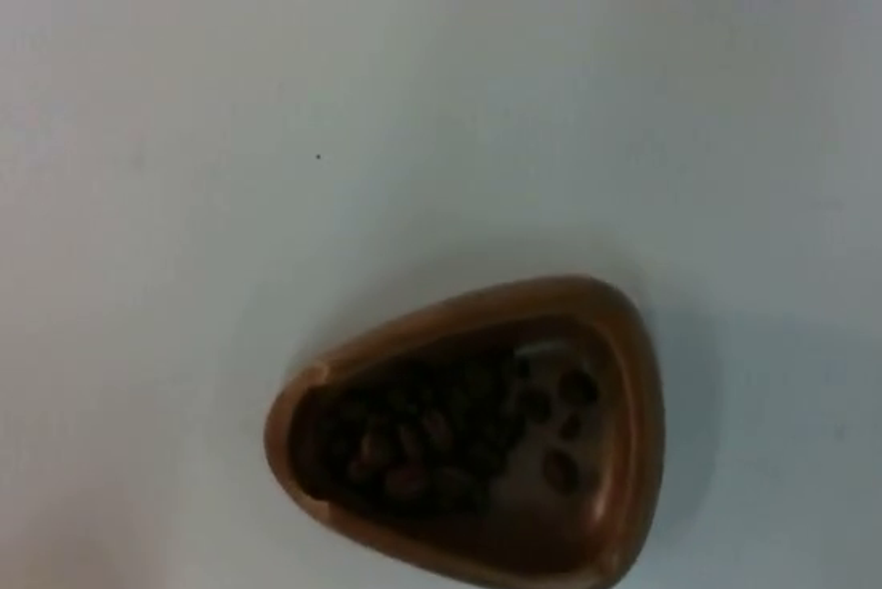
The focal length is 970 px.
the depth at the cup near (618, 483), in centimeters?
23.2 centimeters
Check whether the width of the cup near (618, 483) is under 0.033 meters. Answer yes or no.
No
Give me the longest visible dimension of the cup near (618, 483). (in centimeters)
9.7 centimeters
